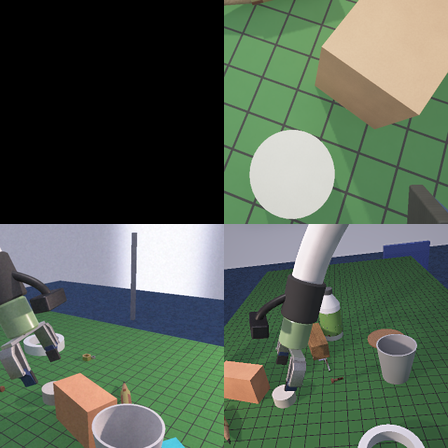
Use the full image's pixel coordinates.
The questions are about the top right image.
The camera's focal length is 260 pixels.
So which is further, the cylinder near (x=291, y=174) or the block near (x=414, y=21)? the cylinder
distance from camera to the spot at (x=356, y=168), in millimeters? 171 millimeters
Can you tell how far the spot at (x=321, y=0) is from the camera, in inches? 7.3 inches
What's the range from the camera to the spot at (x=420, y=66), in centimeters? 11.4 centimeters
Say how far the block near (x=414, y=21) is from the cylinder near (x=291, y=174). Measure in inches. 3.9 inches
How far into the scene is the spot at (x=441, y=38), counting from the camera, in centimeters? 11.8 centimeters
